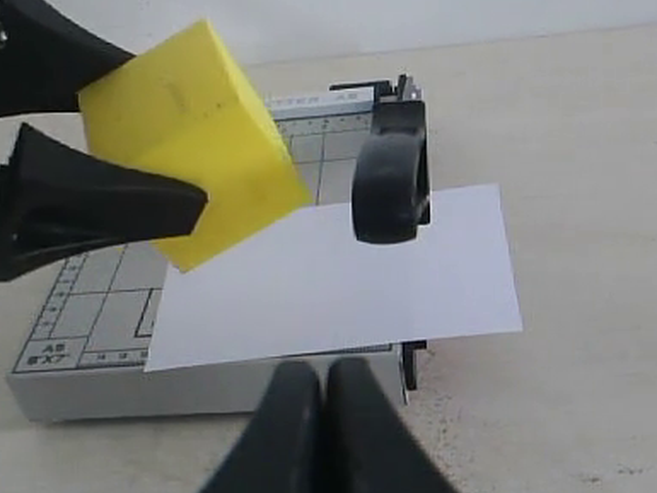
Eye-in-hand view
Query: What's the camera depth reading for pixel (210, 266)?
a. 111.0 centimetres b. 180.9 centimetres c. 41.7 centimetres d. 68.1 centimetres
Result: c
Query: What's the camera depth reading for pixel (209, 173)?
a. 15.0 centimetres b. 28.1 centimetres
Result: b
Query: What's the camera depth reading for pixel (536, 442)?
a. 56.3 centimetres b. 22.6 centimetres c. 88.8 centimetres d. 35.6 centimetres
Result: d
